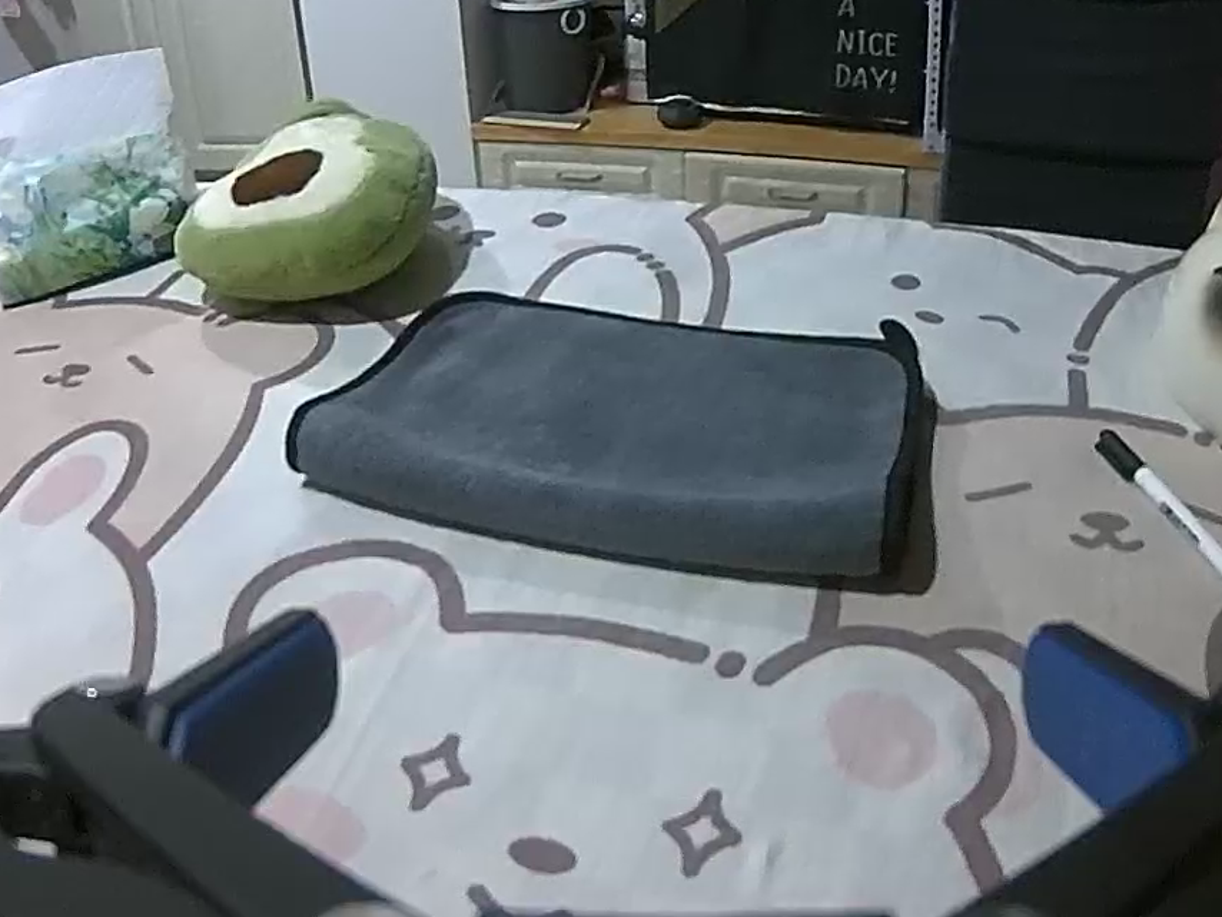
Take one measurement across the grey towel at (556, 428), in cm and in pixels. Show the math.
Actual span: about 30.8 cm
Endpoints: (299, 410), (918, 455)
Span in pixels = sqrt((918 - 299)^2 + (455 - 410)^2) = 621 px
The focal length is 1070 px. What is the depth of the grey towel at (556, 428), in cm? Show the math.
Distance from the camera = focal length * actual span / span in pixels = 1070 * 30.8 / 621 = 53.1 cm
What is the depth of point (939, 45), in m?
2.157
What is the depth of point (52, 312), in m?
0.690
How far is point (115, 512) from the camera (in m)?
0.507
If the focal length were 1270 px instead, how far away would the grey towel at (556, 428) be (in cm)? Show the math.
Distance from the camera = focal length * actual span / span in pixels = 1270 * 30.8 / 621 = 63.0 cm
